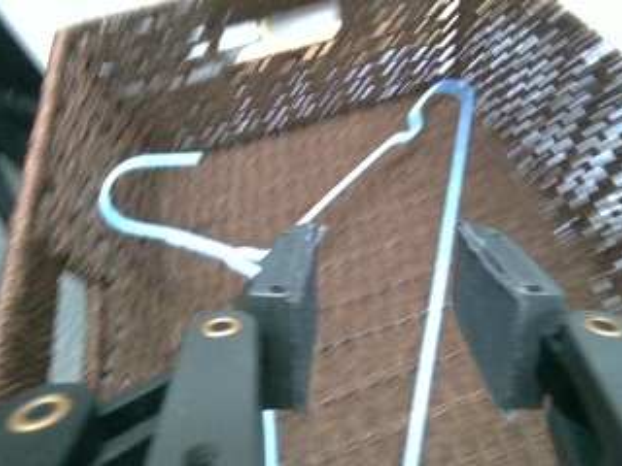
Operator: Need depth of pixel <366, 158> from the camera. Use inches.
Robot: That's 12.3 inches.
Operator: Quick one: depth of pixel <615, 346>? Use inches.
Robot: Looks like 2.3 inches.
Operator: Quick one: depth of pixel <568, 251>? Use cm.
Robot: Close to 24.3 centimeters.
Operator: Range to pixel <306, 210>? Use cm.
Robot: Estimated at 29.7 centimeters.
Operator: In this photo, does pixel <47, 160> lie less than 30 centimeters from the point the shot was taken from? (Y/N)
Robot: Y
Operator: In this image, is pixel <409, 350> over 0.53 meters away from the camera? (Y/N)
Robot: N
